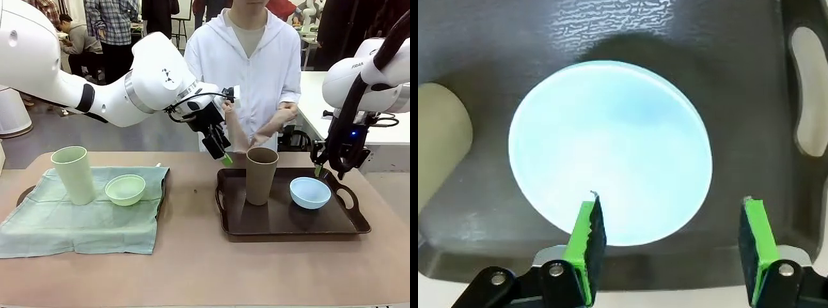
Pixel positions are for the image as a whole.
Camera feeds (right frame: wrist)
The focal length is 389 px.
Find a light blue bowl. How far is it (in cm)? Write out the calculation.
Position in the image: (609, 152)
Edge pixels: (511, 122), (710, 181)
Size in the image = sqrt((710 - 511)^2 + (181 - 122)^2) = 208 px
True size ≈ 11.2 cm
Distance = focal length * true size / size in the image = 389 * 11.2 / 208 = 20.9 cm
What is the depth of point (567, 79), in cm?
18.8
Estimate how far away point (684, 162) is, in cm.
20.2
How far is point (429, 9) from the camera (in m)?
0.237
